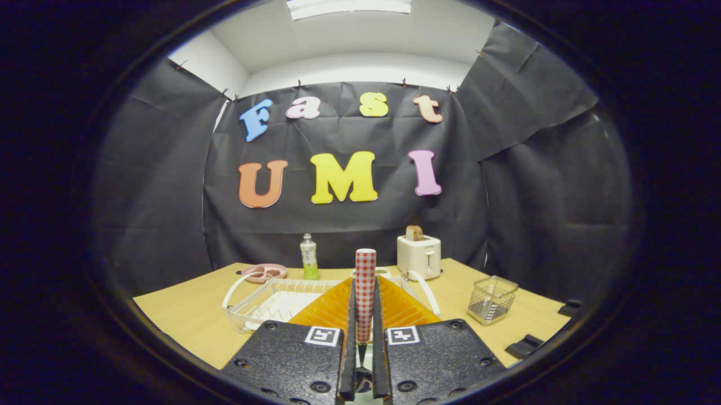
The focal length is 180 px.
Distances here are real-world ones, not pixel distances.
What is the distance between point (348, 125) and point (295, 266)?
99.1 centimetres

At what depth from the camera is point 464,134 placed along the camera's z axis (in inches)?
41.90

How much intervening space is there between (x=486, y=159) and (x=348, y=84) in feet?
3.746

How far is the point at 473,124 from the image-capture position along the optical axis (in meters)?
0.999

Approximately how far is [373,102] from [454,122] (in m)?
0.610

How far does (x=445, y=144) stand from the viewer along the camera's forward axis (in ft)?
3.408

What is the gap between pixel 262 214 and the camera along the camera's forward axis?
89.6 centimetres

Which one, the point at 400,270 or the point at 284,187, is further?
the point at 284,187

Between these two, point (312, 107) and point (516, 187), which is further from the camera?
point (312, 107)

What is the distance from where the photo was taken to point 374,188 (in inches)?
39.23

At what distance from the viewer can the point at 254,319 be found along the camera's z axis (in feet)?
0.691

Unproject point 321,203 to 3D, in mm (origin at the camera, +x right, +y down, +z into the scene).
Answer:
(-233, -22, 953)

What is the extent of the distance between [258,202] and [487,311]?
111.4 cm

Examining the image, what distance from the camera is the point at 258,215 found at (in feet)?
2.924

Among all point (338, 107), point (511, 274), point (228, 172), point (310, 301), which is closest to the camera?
point (310, 301)

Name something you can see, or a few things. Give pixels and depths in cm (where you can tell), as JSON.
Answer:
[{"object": "bottle", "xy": [308, 257], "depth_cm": 63.9}, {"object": "wire basket", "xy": [492, 299]}, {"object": "wooden table", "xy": [186, 315]}, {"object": "clear dish rack", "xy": [264, 300]}, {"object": "toaster", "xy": [418, 256], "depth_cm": 60.2}, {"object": "spoon", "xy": [365, 292]}]

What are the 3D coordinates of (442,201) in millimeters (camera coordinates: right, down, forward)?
(459, -37, 1020)

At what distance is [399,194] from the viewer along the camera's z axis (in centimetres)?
99.7
